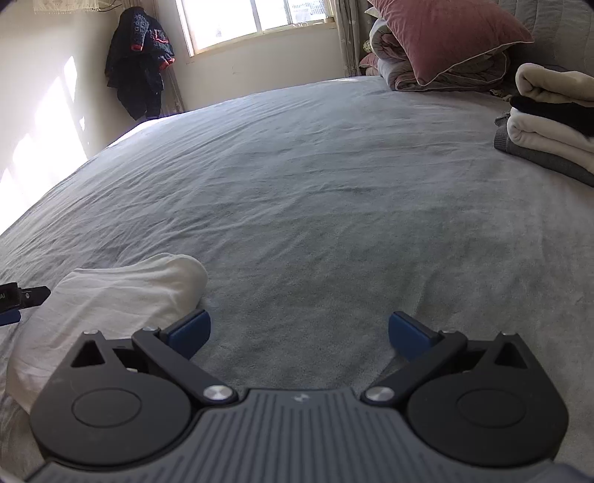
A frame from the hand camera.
Between point (499, 76) and point (339, 181), the one closer to the camera is point (339, 181).
Point (339, 181) lies at a distance from point (142, 129) of about 1598 mm.
Between point (366, 302) and point (259, 270), the object deeper in the scene is point (259, 270).
The distance from the camera to point (142, 129) is 1384 mm.
Between point (316, 398) and point (412, 371), the distance is 29 mm.
